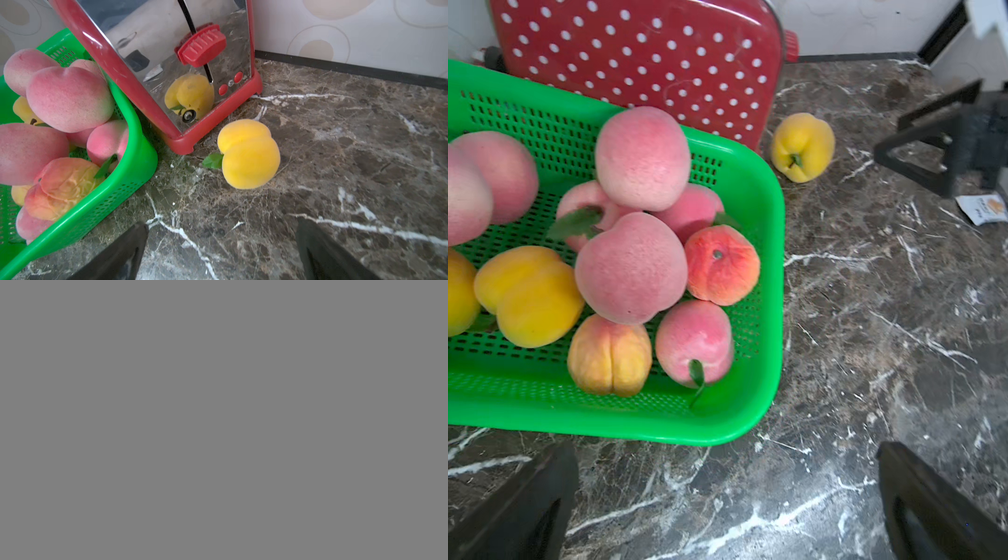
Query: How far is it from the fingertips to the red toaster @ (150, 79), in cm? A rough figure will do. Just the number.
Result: 13
